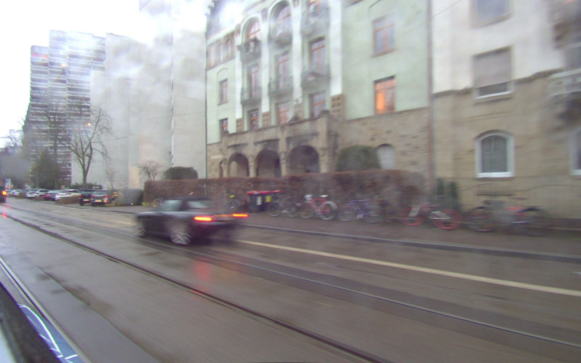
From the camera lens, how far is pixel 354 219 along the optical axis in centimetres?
1151

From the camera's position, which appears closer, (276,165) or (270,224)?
(270,224)

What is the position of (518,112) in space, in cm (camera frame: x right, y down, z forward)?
(1009, -289, 1309)

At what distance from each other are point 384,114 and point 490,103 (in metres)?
4.94

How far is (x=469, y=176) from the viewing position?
1431 cm

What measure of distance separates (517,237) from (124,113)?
176 feet

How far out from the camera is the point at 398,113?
1646cm

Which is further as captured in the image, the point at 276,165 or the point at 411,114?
the point at 276,165

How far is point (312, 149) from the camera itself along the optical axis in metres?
19.6

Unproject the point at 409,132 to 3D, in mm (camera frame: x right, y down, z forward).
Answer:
(6577, -2481, 16078)

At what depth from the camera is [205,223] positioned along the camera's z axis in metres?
6.93

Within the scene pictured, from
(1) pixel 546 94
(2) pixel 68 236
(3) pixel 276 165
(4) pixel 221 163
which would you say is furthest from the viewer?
(4) pixel 221 163

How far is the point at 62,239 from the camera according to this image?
29.7ft

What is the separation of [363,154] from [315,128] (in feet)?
18.2

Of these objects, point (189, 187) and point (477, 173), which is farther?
point (189, 187)

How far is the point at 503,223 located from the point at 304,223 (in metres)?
6.27

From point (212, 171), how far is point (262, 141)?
358 inches

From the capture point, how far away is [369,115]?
57.8ft

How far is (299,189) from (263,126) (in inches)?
413

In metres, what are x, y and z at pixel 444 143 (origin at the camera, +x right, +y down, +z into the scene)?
(7.76, -1.76, 14.74)

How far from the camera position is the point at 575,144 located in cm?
1182

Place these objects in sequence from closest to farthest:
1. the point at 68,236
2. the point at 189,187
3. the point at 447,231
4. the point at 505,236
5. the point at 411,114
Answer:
the point at 505,236
the point at 447,231
the point at 68,236
the point at 411,114
the point at 189,187

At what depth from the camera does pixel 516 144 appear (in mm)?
13147
